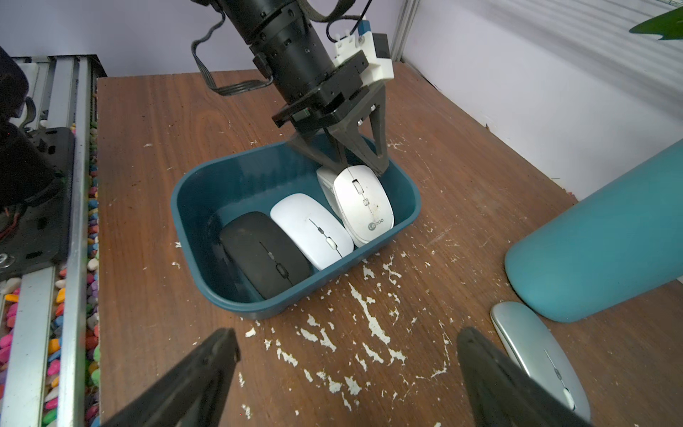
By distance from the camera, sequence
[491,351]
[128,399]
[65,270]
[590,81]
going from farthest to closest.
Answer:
[590,81] → [65,270] → [128,399] → [491,351]

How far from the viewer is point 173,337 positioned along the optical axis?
212 mm

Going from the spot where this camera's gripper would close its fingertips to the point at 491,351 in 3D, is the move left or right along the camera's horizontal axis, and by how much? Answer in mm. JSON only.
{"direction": "right", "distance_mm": 49}

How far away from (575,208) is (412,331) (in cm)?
21.6

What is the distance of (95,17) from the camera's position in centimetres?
40.2

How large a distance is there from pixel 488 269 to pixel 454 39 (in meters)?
0.575

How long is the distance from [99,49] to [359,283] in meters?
0.590

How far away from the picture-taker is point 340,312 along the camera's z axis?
252mm

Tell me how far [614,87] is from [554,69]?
9.8 centimetres

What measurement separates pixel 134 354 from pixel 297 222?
173mm

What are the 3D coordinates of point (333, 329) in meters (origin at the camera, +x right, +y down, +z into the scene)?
(-0.009, 0.113, 0.241)

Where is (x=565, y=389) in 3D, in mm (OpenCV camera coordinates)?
(215, 162, 230)

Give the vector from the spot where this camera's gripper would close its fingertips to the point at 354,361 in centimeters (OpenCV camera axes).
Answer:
(1.1, 8.5, 13.2)

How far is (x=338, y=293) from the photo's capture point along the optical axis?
0.867 feet

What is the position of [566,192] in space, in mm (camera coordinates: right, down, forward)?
(446, -30, 476)

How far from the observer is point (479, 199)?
41.1 centimetres

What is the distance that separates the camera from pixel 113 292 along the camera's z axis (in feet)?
0.733

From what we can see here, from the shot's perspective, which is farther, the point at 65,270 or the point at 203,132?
the point at 203,132

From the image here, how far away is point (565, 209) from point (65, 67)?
2.979ft

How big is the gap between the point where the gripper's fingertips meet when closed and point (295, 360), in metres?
0.152

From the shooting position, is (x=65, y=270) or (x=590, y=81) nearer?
(x=65, y=270)

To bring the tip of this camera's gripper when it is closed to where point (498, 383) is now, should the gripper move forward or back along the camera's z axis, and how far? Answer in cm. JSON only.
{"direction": "back", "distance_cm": 2.2}

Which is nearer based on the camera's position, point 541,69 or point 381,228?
point 381,228

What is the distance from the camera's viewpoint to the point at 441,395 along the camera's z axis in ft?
0.738

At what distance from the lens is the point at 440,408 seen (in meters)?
0.218

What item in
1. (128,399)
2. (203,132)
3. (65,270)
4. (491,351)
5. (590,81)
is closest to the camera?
(491,351)

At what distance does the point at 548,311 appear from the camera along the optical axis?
282 mm
